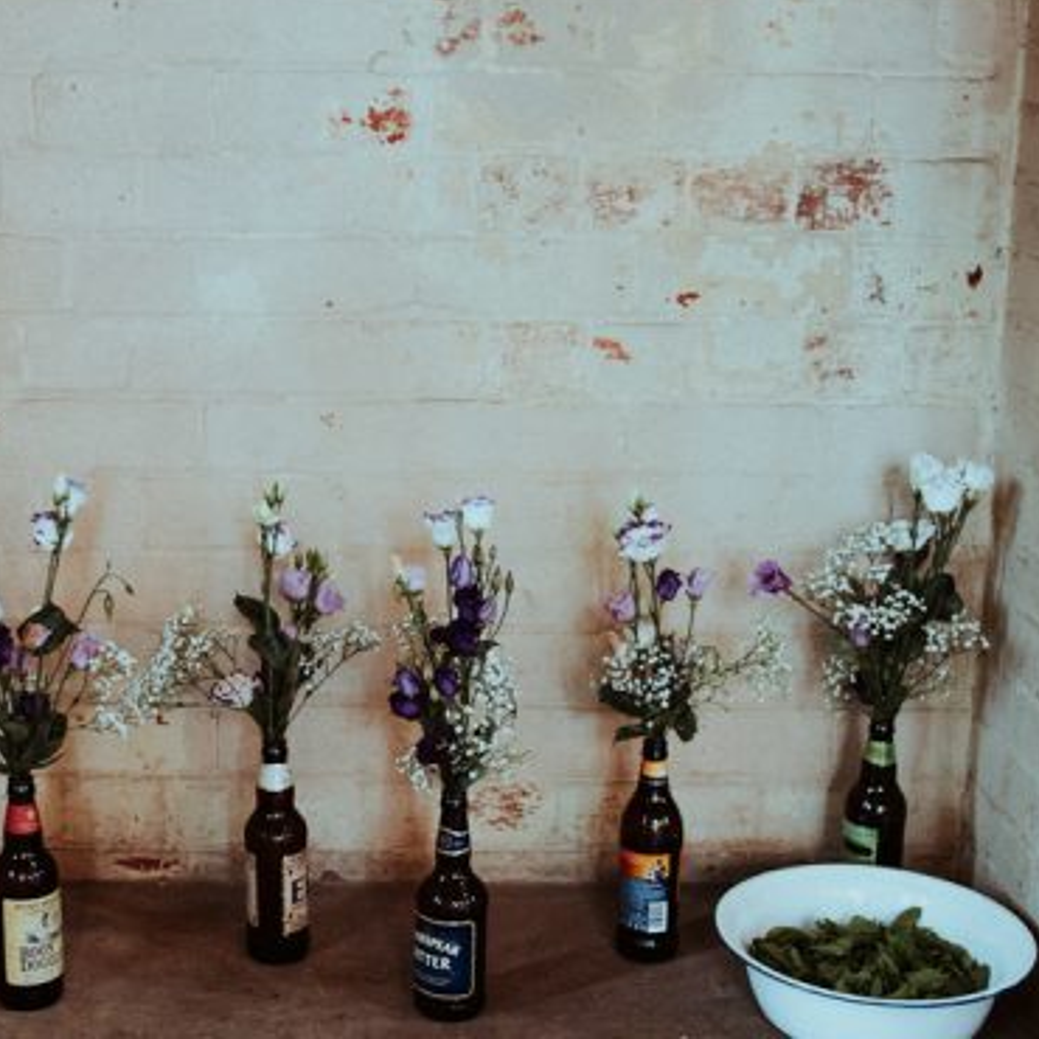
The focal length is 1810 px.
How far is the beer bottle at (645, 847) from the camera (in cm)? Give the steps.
Edge pixels: (656, 731), (648, 962)
Real size ≈ 32.3 cm
Apparent size = √((656 − 648)² + (962 − 731)²) = 231 px
Depth = focal length × real size ÷ apparent size = 1810 × 32.3 ÷ 231 = 253.1 cm
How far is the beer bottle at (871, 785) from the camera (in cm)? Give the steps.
Edge pixels: (882, 719), (870, 863)
Real size ≈ 20.7 cm
Apparent size = √((882 − 870)² + (863 − 719)²) = 144 px
Depth = focal length × real size ÷ apparent size = 1810 × 20.7 ÷ 144 = 260.2 cm
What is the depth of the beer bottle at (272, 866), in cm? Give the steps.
Edge pixels: (275, 745), (278, 964)
Real size ≈ 30.4 cm
Apparent size = √((278 − 275)² + (964 − 745)²) = 219 px
Depth = focal length × real size ÷ apparent size = 1810 × 30.4 ÷ 219 = 251.3 cm
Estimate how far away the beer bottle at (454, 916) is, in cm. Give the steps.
Edge pixels: (454, 781), (447, 1021)
Real size ≈ 31.4 cm
Apparent size = √((454 − 447)² + (1021 − 781)²) = 240 px
Depth = focal length × real size ÷ apparent size = 1810 × 31.4 ÷ 240 = 236.8 cm
